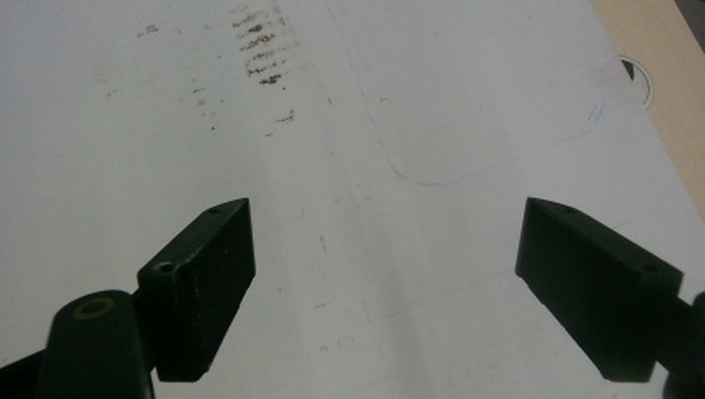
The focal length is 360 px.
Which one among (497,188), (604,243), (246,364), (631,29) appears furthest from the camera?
(631,29)

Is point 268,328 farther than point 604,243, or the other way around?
point 268,328

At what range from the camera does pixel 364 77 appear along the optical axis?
27.4 centimetres

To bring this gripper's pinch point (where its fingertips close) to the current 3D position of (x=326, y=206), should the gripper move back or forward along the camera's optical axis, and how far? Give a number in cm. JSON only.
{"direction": "forward", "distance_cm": 14.2}

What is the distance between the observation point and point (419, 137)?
0.27 metres

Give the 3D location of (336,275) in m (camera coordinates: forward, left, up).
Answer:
(0.246, 0.010, -0.052)

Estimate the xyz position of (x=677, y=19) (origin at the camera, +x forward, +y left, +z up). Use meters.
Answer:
(0.318, -0.287, 0.159)

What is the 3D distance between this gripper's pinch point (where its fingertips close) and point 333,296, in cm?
14.6

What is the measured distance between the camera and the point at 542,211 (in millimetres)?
91

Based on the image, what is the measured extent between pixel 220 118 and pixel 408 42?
15.4 centimetres

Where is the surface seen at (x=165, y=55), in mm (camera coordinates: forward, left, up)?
(273, 142, 109)

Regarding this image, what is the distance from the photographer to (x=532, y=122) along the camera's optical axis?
0.27m

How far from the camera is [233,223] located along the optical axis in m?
0.09

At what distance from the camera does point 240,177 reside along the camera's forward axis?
257 mm

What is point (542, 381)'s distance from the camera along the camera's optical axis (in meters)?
0.24

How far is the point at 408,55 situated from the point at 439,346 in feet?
0.70

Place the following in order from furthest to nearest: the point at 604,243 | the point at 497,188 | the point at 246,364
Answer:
the point at 497,188 → the point at 246,364 → the point at 604,243

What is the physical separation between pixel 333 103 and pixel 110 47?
0.579 feet

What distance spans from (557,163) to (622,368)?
0.736ft

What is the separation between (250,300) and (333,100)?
0.505ft

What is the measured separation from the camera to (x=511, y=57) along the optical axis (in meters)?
0.28

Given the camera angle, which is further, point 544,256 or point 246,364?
point 246,364

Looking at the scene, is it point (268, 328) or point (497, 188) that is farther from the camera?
point (497, 188)

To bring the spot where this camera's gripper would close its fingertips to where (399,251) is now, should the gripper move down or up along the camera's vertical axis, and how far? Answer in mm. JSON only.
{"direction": "down", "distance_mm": 30}

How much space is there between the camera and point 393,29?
0.28 metres

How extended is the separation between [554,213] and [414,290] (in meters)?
0.17

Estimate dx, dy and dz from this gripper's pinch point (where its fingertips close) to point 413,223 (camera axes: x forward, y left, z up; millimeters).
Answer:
(142, -34, -11)
